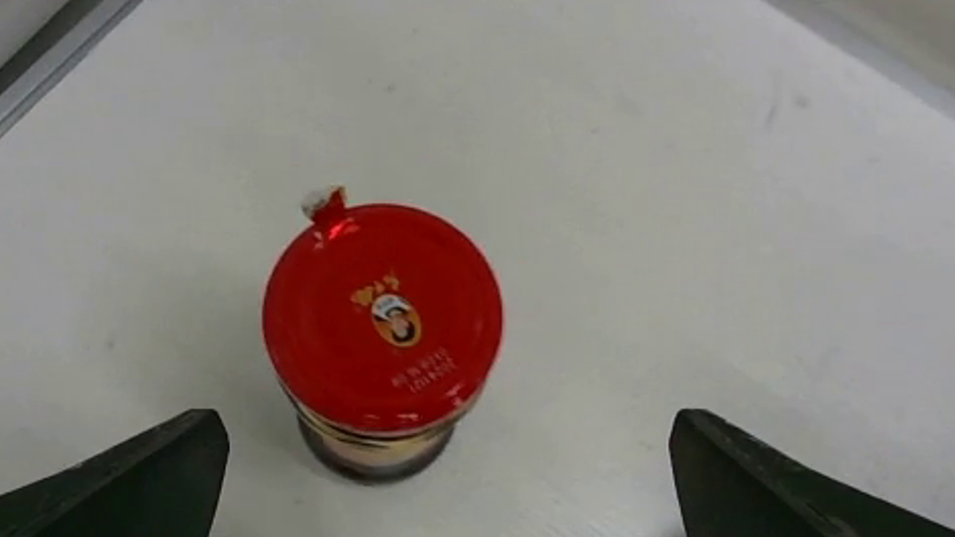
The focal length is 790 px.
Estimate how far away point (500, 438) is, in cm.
34.7
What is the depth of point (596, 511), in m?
0.343
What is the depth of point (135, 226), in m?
0.353
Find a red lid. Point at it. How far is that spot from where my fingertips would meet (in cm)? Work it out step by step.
Where the fingertips would meet: pixel (445, 429), depth: about 14.9 cm
Red lid: pixel (385, 308), depth: about 21.4 cm
Ahead = object depth - fingertip depth = 21.4 - 14.9 = 6.5 cm
Right of the fingertips: about -1.8 cm
Down from the fingertips: about -2.5 cm
Straight-line distance = sqrt(ahead^2 + right^2 + down^2) = sqrt(6.5^2 + (-1.8)^2 + (-2.5)^2) = 7.2 cm
